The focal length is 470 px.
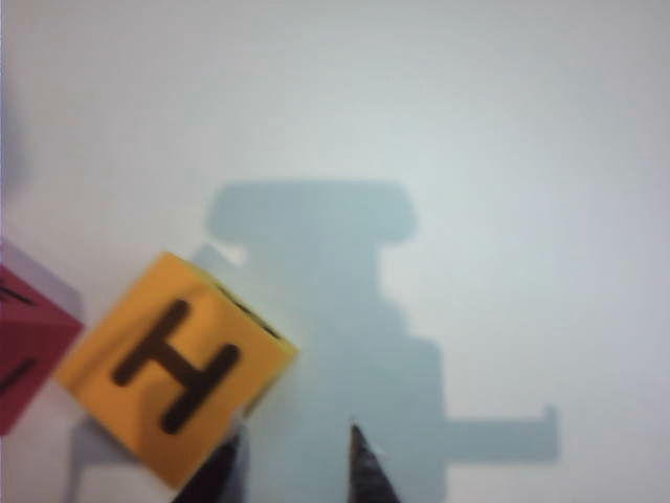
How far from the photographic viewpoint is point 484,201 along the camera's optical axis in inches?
7.93

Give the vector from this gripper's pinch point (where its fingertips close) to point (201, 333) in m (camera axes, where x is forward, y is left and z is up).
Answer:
(0.049, 0.033, 0.012)

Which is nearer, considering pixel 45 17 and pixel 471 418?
pixel 471 418

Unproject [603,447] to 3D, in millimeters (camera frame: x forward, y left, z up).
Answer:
(184, -101, -76)

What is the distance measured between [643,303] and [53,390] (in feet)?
0.780

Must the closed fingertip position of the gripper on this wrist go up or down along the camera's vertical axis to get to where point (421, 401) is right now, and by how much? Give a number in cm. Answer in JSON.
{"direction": "down", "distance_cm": 2.2}

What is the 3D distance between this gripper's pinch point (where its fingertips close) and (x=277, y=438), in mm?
97

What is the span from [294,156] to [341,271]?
0.054 meters

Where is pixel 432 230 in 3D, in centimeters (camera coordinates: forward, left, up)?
(19.9, -3.9, 0.8)

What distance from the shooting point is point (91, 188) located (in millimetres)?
202

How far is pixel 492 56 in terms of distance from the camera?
213 millimetres

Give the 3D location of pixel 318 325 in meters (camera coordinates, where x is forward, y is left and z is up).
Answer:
(0.192, 0.009, -0.030)

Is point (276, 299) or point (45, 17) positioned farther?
point (45, 17)

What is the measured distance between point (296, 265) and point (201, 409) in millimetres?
73

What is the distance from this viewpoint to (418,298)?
7.65 inches

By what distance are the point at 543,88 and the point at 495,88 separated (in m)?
0.021

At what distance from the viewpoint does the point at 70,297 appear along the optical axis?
194 mm

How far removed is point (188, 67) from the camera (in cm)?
21.1

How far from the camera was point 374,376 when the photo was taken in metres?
0.189

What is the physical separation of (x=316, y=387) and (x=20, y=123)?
170mm

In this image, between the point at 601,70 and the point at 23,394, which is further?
the point at 601,70

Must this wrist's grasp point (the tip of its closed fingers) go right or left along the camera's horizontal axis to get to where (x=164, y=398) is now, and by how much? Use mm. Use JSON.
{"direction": "left", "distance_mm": 43}

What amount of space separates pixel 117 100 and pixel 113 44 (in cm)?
2.7

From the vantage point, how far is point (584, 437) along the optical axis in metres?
0.185

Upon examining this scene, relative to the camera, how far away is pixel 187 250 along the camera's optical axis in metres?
0.197
